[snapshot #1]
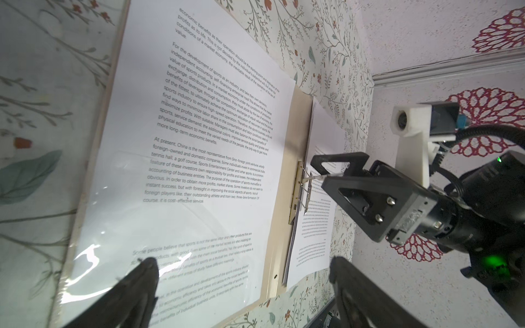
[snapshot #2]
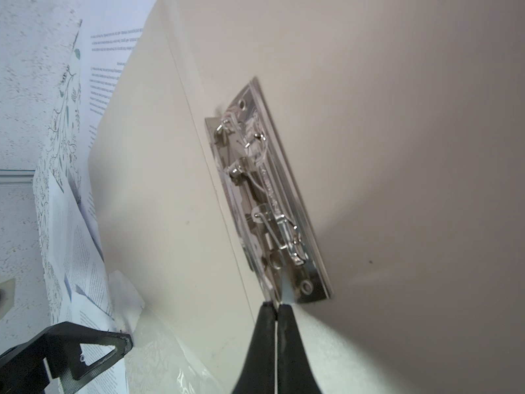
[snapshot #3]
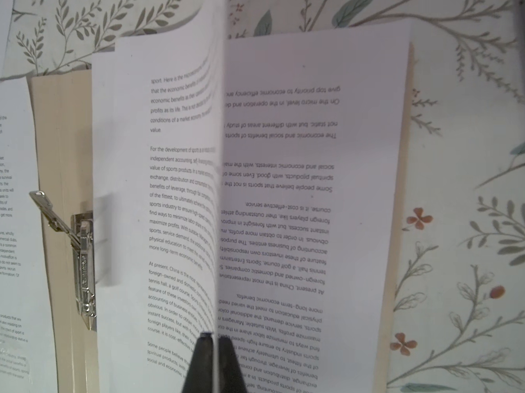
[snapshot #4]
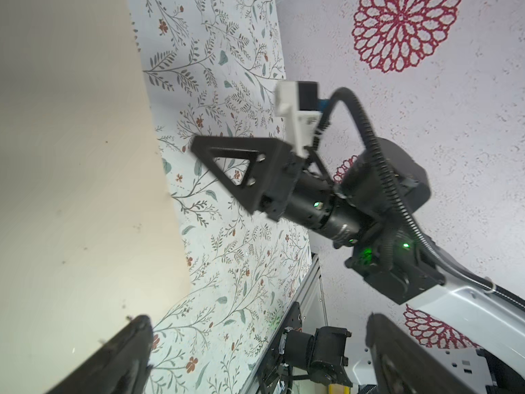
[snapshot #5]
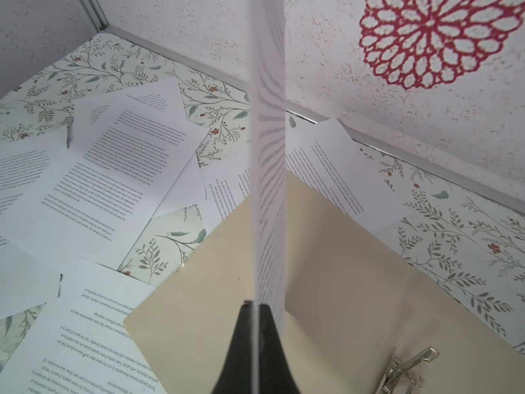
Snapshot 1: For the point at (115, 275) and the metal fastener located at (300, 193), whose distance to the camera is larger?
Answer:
metal fastener located at (300, 193)
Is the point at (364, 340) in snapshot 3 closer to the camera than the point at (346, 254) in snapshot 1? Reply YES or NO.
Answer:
YES
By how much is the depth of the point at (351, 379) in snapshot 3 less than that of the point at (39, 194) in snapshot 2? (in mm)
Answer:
414
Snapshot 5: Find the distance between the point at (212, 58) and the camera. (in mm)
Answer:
498
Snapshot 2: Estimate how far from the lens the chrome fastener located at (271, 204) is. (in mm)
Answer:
102
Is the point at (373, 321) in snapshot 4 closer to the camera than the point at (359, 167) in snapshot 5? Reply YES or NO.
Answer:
YES
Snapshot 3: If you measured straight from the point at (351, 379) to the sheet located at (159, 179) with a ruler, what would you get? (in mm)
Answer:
184
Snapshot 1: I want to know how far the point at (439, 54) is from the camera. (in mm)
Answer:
605
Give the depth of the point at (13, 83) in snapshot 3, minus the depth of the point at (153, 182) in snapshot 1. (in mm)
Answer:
51
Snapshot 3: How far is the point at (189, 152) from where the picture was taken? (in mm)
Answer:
175
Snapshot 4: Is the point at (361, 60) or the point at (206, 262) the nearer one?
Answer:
point at (206, 262)
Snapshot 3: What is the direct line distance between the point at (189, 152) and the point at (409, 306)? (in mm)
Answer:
167
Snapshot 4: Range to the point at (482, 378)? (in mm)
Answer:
302
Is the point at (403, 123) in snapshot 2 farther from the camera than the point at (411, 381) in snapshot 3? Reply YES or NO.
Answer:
NO
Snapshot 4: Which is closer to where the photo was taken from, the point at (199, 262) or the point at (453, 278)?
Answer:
point at (453, 278)
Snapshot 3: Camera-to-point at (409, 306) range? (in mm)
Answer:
181
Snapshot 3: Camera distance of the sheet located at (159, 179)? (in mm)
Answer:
181
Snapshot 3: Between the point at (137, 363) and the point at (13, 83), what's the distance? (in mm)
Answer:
249
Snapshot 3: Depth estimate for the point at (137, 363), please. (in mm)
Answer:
199
